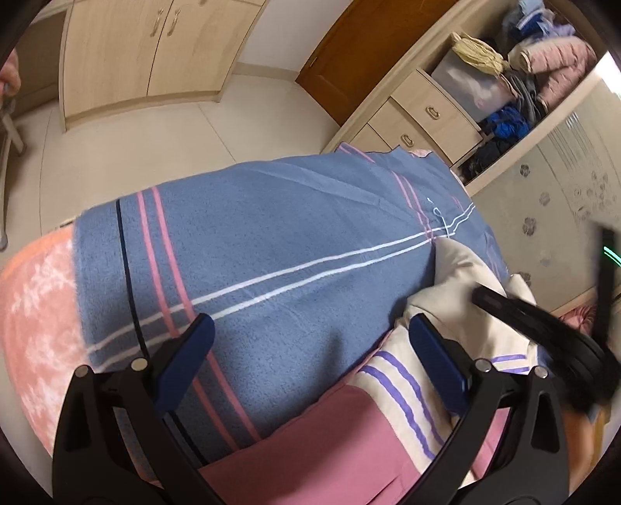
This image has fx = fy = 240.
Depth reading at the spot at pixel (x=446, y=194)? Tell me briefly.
Maybe 50.5 centimeters.
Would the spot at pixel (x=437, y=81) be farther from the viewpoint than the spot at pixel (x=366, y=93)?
Nope
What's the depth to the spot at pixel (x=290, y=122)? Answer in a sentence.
That's 130.1 centimeters.
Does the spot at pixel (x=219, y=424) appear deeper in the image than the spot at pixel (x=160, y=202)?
Nope
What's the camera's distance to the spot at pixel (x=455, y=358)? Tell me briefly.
Close to 7.1 centimeters.
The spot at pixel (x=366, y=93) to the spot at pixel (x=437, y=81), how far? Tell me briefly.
roughly 69.6 centimeters
